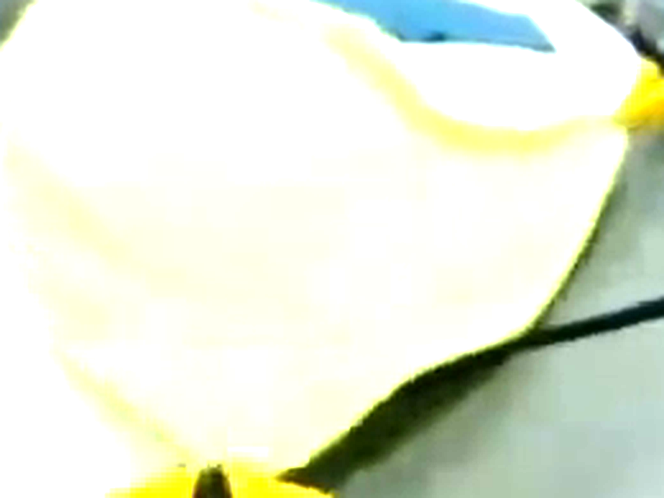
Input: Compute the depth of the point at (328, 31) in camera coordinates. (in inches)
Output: Roughly 16.1 in
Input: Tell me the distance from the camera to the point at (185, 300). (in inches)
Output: Roughly 9.1 in
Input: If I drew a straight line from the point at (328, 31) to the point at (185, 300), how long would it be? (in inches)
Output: Roughly 10.7 in
